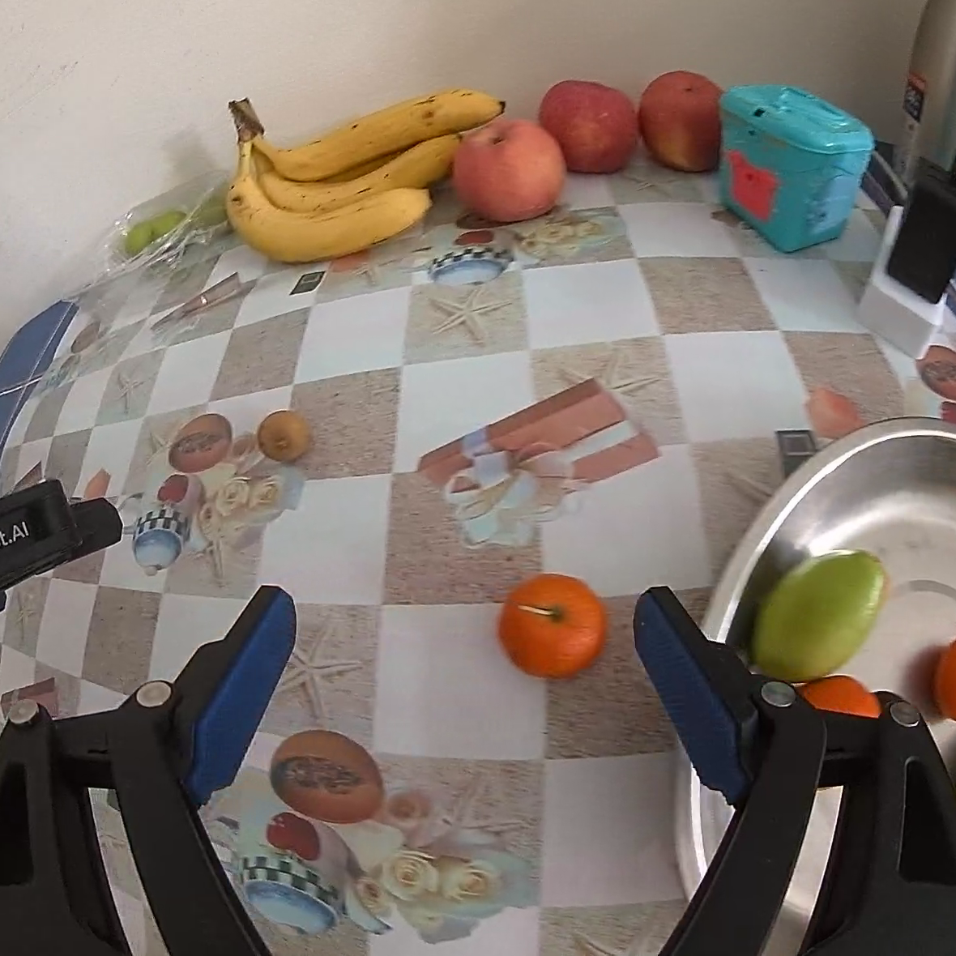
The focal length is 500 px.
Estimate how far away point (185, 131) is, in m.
0.35
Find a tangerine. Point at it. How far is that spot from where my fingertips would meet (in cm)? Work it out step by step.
Where the fingertips would meet: at (465, 597), depth ≈ 12.9 cm
Tangerine: at (552, 625), depth ≈ 15.1 cm
Ahead = object depth - fingertip depth = 15.1 - 12.9 = 2.2 cm
Right of the fingertips ≈ 2.8 cm
Down from the fingertips ≈ 1.6 cm
Straight-line distance = √(ahead² + right² + down²) = √(2.2² + 2.8² + 1.6²) = 3.9 cm
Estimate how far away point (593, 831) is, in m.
0.14
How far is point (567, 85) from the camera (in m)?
0.28
